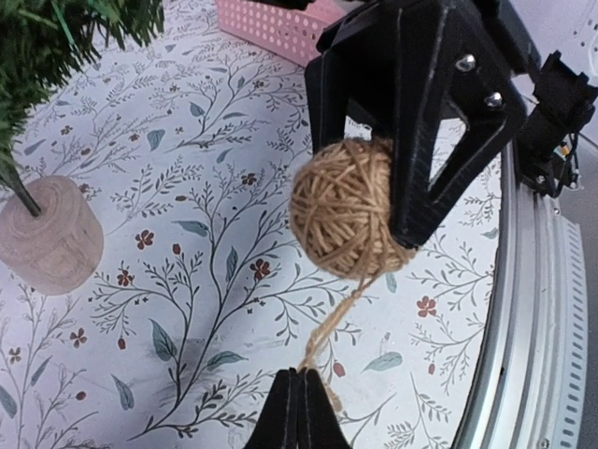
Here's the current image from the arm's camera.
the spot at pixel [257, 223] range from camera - 0.254 m
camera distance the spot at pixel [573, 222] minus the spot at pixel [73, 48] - 0.199 m
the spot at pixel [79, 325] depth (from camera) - 0.185 m
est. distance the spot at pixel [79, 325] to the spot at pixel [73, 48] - 0.181 m
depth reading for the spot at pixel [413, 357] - 0.204 m
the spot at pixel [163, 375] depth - 0.177 m
